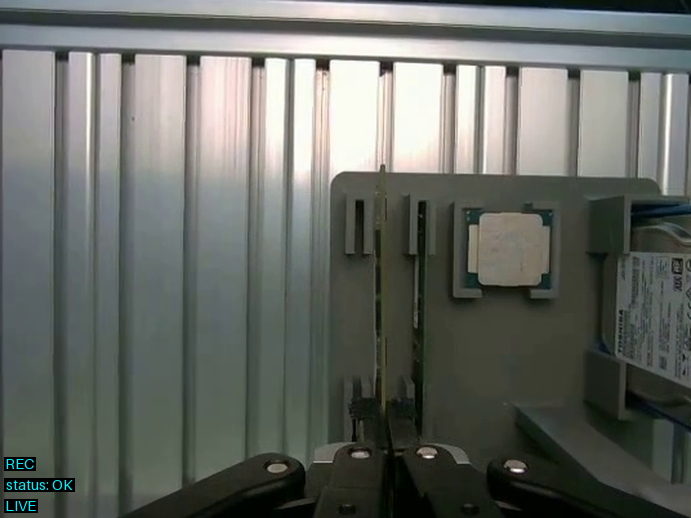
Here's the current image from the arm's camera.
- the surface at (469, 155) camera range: 12.5 inches.
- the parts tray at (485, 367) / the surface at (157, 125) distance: 9.9 inches.
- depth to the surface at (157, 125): 12.4 inches.
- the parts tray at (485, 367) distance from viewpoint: 12.2 inches.
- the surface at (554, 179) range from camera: 12.2 inches.
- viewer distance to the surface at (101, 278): 12.4 inches.
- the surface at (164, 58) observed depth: 12.3 inches.
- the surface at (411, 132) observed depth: 12.5 inches.
